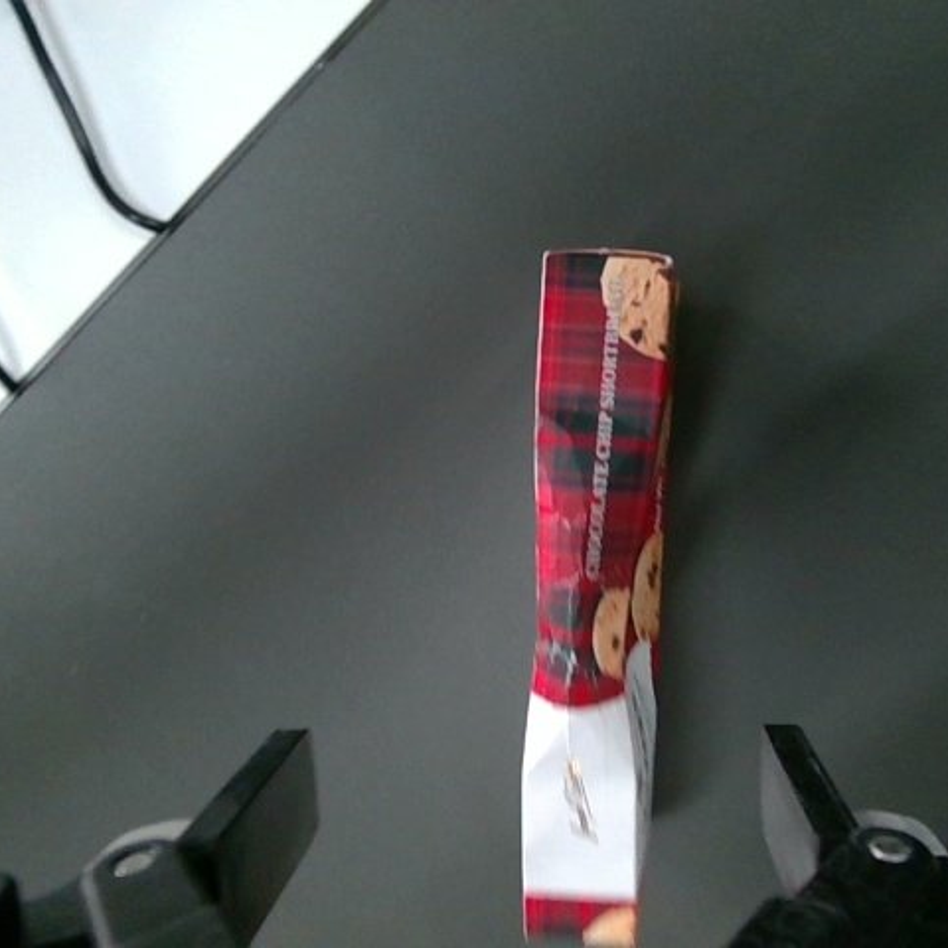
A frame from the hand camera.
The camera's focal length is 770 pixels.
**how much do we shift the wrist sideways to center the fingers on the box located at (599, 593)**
16 mm right

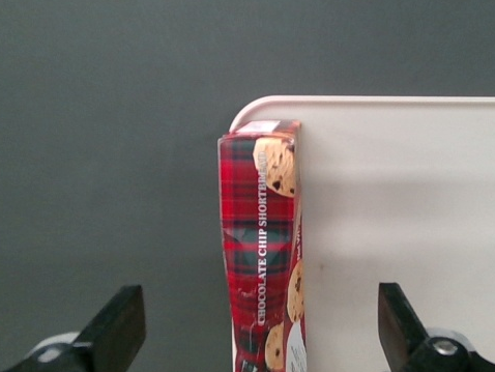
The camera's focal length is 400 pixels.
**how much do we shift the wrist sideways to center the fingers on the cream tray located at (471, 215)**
140 mm right

